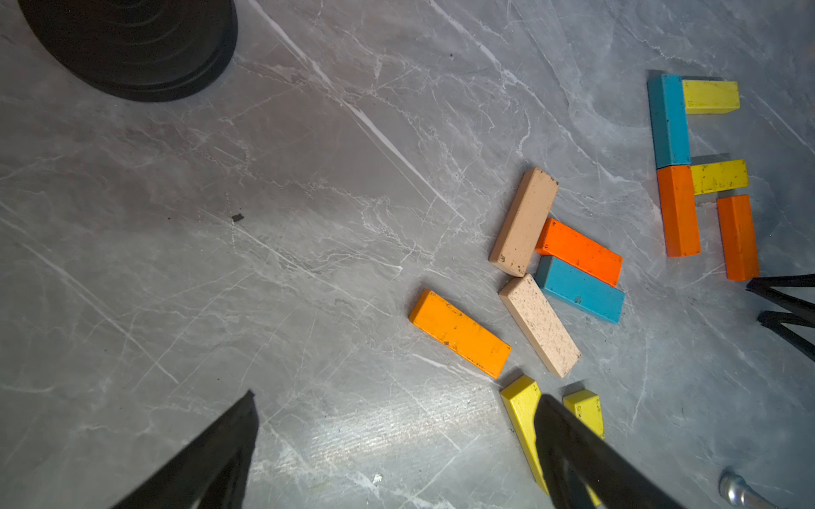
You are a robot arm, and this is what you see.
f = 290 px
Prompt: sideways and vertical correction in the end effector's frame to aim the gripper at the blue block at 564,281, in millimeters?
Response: To line the gripper up with the blue block at 564,281 in its own frame, it should move 147 mm right and 49 mm down.

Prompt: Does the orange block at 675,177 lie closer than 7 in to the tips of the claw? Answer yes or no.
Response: no

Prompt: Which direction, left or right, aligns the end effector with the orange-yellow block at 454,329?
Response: I'm going with right.

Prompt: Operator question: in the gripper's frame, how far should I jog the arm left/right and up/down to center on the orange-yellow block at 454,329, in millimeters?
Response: The gripper should go 43 mm right and 65 mm down.

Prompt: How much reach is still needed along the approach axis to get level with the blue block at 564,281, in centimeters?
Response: Approximately 15.0 cm.

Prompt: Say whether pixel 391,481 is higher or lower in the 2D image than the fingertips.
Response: In the 2D image, pixel 391,481 appears lower than the fingertips.

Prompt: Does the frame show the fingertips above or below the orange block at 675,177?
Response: The fingertips appear below the orange block at 675,177 in the frame.

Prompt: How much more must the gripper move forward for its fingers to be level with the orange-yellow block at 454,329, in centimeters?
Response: 11.0 cm or so.

